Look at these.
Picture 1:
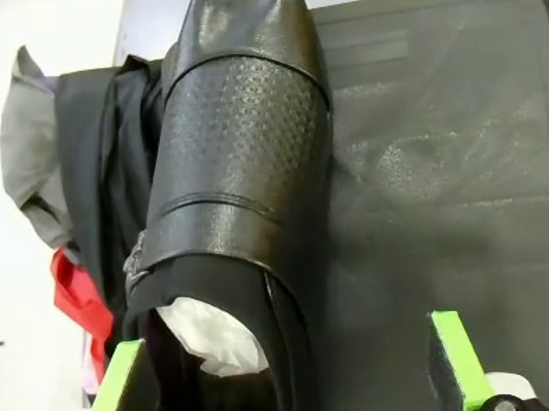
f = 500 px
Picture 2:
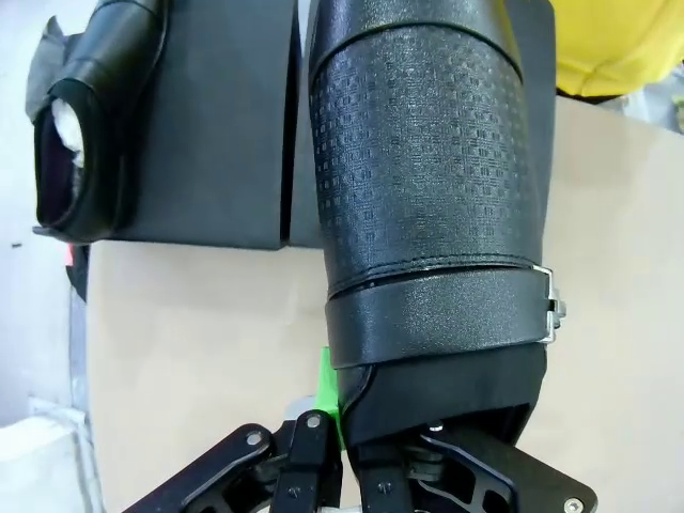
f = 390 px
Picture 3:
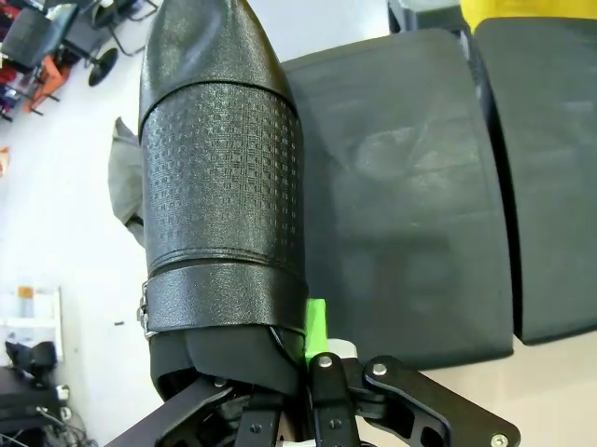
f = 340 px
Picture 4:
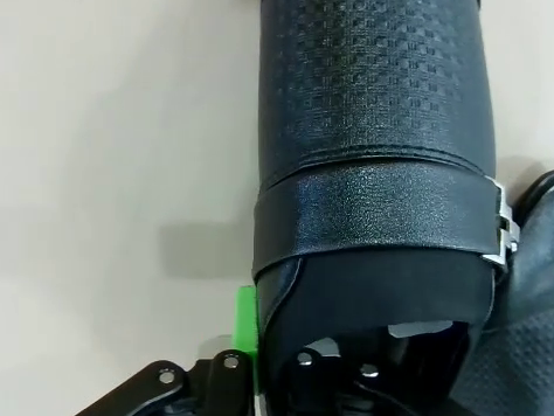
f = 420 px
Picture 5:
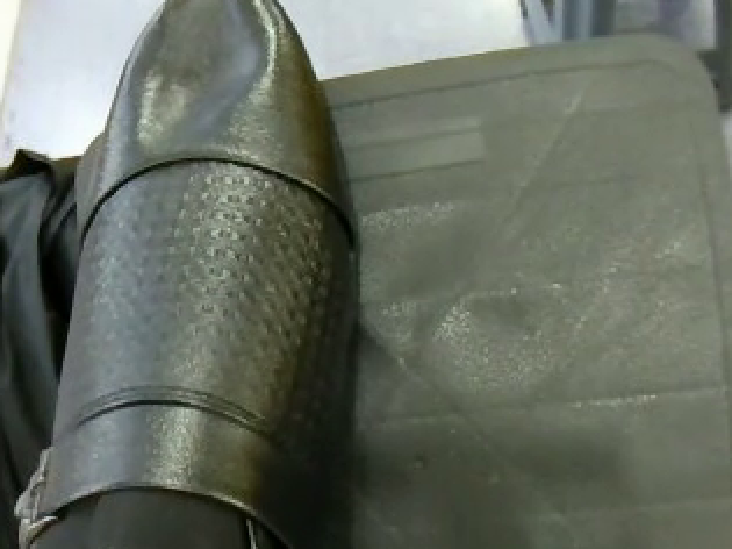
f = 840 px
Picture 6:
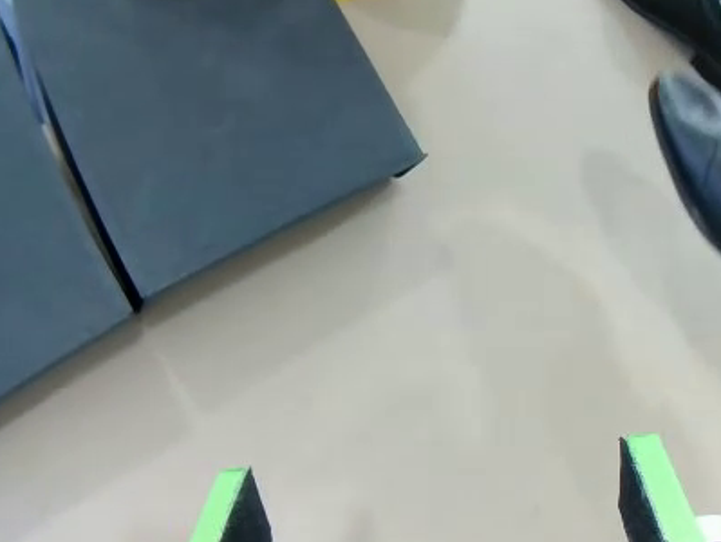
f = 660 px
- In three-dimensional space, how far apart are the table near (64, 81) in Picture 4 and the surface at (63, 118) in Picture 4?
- 16 millimeters
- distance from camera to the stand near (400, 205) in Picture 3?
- 232 millimeters
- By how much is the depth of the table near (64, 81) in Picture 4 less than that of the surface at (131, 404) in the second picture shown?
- 221 millimeters
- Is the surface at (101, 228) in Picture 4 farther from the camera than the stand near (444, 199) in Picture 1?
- No
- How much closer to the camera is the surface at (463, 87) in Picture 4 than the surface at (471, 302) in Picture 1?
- 122 millimeters
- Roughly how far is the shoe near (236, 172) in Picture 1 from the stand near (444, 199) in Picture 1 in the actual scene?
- 106 millimeters
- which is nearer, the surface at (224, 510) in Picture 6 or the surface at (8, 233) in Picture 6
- The surface at (224, 510) in Picture 6
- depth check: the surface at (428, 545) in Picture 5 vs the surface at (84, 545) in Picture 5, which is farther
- The surface at (428, 545) in Picture 5
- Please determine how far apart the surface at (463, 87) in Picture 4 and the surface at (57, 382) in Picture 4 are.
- 253 millimeters
